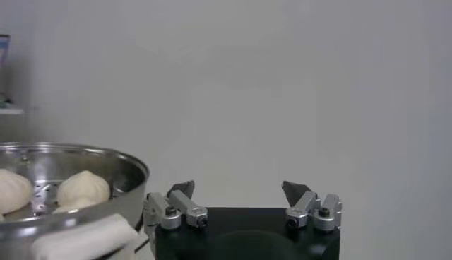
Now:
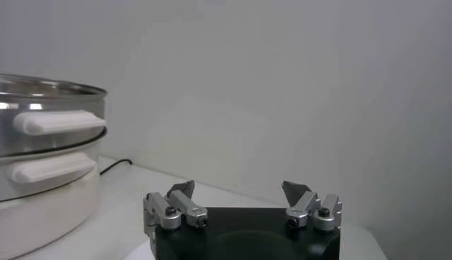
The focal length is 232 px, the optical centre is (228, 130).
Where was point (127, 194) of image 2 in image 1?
out of view
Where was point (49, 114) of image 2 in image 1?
[72, 236]
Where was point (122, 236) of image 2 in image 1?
out of view
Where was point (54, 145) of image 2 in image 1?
out of view
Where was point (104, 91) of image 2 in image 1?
[148, 170]
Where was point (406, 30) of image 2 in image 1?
out of view
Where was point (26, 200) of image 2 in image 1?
out of view
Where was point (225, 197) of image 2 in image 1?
out of view
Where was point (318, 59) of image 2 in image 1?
[422, 138]
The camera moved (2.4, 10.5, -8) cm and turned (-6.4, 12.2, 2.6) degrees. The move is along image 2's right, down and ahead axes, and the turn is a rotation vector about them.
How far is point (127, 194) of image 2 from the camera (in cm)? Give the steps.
In image 1: out of view, so can't triangulate
Estimated depth ≈ 50.0 cm
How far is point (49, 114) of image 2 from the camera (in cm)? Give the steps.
In image 1: (72, 236)
Lens distortion: small
Without the rotation = (72, 236) rotated by (6.4, -12.2, -2.6) degrees = (4, 231)
Shift in y = 231 - 114 = 117 px
Pixels from centre = 231 - 130 = 101 px
Depth = (focal length × move down - pixels from centre × move ahead) / shift = (232 × 10.5 - 101 × (-8)) / 117 = (2436 - (-808)) / 117 = 3244 / 117 = 27.7 cm
